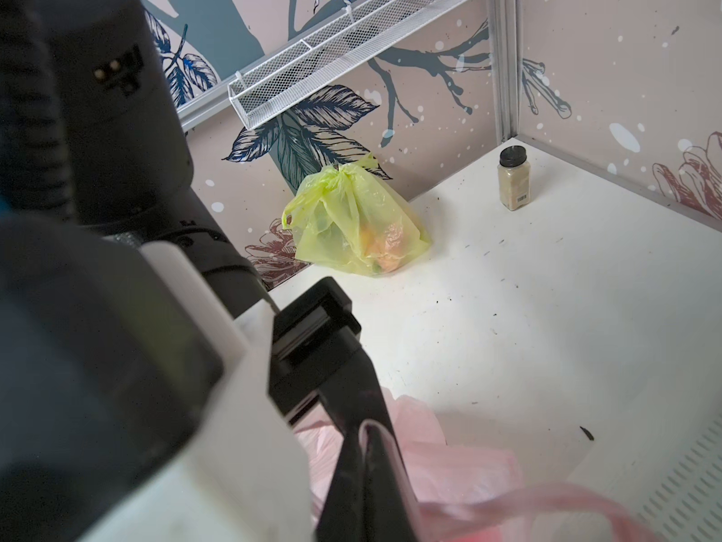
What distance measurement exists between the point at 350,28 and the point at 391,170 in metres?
0.29

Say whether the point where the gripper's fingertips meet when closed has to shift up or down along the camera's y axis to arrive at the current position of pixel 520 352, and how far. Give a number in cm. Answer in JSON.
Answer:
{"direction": "down", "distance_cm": 5.9}

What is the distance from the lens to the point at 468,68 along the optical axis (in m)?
0.67

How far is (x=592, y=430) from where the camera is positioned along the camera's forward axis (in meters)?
0.36

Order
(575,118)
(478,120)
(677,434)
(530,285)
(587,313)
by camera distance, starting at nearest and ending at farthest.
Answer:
(677,434)
(587,313)
(530,285)
(575,118)
(478,120)

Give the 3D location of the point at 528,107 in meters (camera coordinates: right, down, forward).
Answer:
(0.388, -0.353, 0.702)

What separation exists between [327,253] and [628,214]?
0.53 m

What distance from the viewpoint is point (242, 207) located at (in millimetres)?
670

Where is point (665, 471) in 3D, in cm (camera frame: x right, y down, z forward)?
(31.1, 19.0, 31.2)

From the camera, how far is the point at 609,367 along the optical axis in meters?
0.39

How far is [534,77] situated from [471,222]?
1.092 ft

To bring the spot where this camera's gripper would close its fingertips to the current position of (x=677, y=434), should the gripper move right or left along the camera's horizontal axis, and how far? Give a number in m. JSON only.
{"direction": "right", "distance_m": 0.335}

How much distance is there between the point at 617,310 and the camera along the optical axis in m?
0.42

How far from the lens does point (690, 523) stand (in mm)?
286

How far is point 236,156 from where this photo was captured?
0.61 m

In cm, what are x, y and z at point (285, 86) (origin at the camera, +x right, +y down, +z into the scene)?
(-13.0, -29.6, 52.2)

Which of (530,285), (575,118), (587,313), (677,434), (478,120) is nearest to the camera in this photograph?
(677,434)

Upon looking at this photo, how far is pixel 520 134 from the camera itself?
0.76 metres

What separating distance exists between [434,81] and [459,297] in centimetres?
44.7

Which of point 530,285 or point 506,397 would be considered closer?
point 506,397

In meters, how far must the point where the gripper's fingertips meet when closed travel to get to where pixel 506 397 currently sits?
0.39

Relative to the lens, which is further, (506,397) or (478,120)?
(478,120)

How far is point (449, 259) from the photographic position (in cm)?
58.4

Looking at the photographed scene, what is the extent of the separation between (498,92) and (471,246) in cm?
38.9

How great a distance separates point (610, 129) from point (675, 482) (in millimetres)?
525

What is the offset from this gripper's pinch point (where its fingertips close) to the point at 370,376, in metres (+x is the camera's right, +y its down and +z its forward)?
(0.003, -0.013, 0.019)

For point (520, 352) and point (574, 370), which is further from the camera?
point (520, 352)
